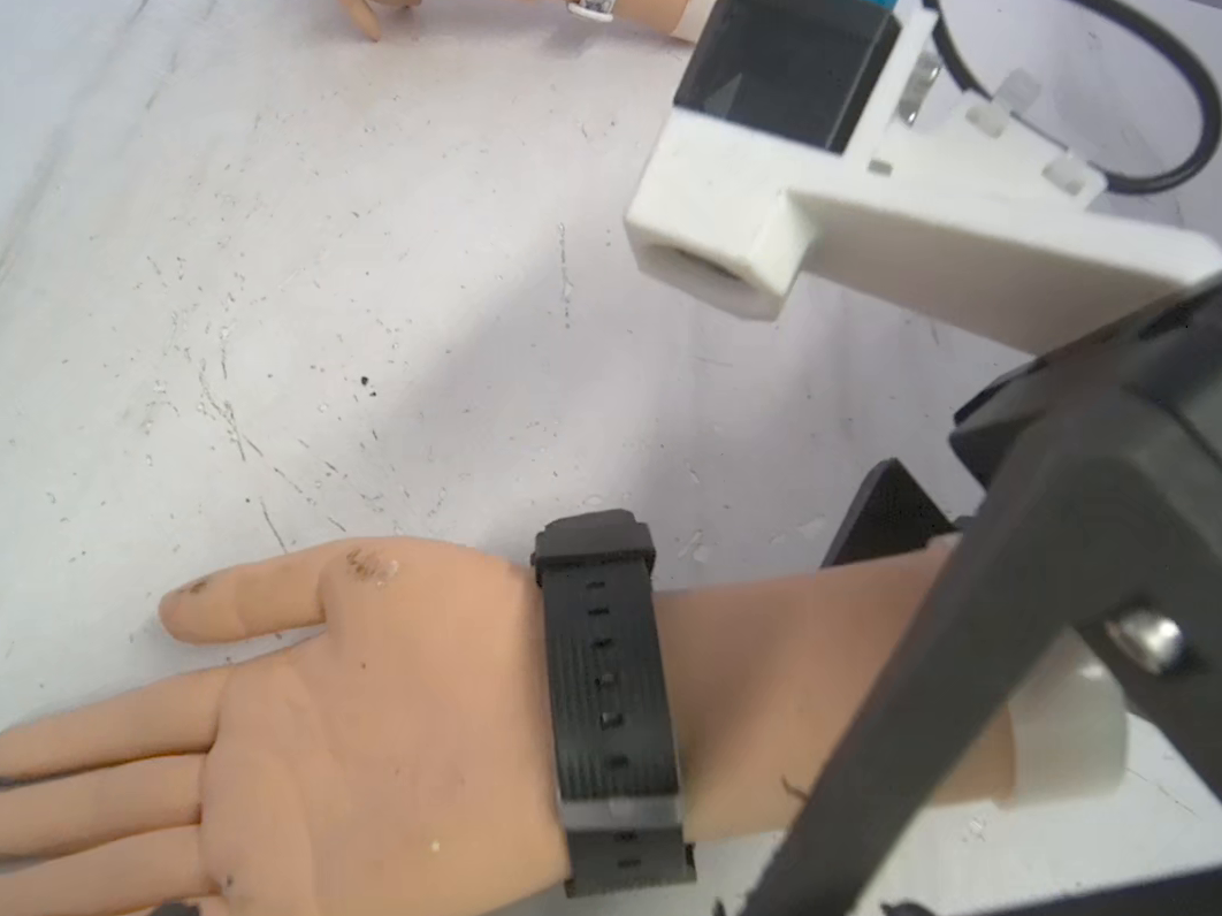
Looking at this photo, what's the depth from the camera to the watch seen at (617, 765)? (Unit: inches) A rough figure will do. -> 6 inches or so.
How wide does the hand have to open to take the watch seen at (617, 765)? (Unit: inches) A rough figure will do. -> I'd put it at 1 inch.
